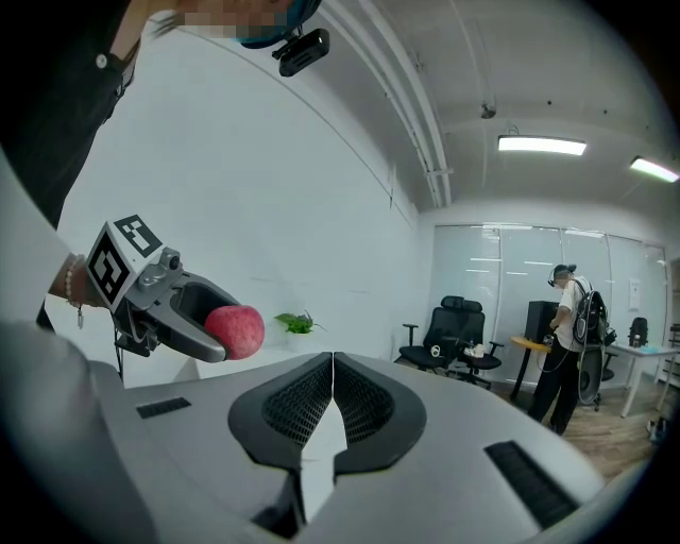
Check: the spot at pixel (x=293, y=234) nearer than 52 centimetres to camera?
no
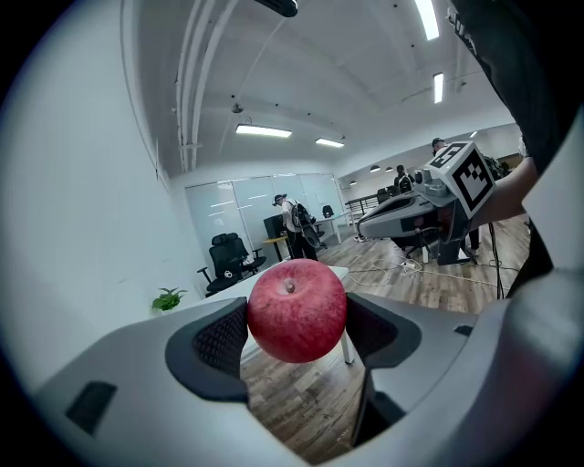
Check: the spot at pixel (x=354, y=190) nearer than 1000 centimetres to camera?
yes
